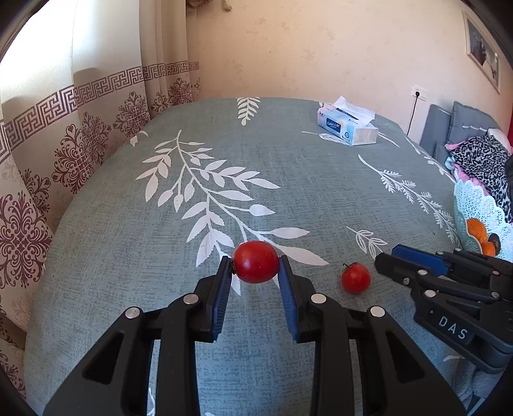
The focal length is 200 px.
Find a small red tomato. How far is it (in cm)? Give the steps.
Pixel: (255, 259)
Edge pixels: (234, 265), (278, 257)
Apparent span = √((278 − 234)² + (265 − 257)²) = 45 px
Real span ≈ 2.6 cm
Distance from the camera = focal length × real span / apparent span = 200 × 2.6 / 45 = 11.6 cm
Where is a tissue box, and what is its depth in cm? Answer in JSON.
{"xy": [332, 119], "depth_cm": 37.8}
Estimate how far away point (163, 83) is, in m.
0.494
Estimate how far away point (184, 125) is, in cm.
40.8
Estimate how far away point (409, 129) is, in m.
1.075
